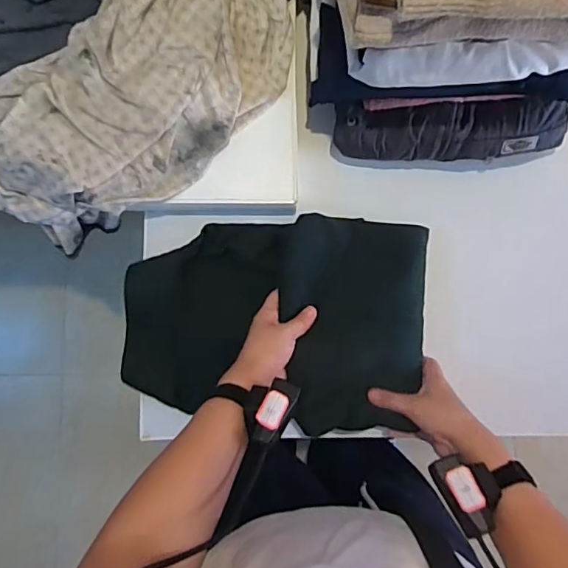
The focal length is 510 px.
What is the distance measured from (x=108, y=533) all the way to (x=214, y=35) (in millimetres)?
534

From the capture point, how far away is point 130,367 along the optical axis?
0.64 metres

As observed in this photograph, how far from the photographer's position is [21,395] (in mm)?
1386

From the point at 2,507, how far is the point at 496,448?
1.39m

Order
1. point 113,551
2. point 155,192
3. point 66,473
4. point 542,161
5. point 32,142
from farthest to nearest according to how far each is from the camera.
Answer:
point 66,473 → point 542,161 → point 155,192 → point 32,142 → point 113,551

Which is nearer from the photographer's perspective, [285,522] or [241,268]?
[285,522]

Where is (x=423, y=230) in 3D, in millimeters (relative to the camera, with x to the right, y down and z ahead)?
(177, -69, 654)

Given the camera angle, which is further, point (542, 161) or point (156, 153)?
point (542, 161)

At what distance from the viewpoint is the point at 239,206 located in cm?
67.2

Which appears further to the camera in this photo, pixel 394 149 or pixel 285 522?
pixel 394 149

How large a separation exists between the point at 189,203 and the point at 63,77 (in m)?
0.20

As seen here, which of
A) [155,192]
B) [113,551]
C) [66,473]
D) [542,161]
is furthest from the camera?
[66,473]

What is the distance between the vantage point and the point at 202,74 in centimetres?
60.2

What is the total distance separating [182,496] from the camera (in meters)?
0.44

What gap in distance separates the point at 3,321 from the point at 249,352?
3.547ft

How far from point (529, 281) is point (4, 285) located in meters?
1.24

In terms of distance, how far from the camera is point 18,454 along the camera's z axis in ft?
4.60

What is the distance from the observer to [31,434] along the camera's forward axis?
4.593 ft

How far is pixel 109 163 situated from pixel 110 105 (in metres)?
0.07

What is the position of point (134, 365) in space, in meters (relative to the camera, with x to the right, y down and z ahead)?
(-0.189, 0.101, 0.640)

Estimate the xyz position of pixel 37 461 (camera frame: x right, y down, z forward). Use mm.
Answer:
(-676, 484, 1394)

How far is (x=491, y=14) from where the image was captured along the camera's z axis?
404mm

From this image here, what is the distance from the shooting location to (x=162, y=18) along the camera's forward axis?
58.2 cm
